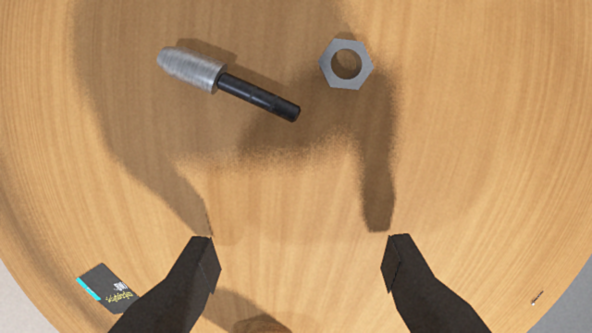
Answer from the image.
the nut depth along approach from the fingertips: 0.3 inches
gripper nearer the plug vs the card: the plug
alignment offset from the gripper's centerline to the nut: right: 0.8 inches / up: 3.1 inches
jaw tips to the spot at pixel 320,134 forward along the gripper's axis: 0.5 inches
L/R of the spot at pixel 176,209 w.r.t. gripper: left
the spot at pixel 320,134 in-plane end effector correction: right: 0.3 inches / up: 1.9 inches
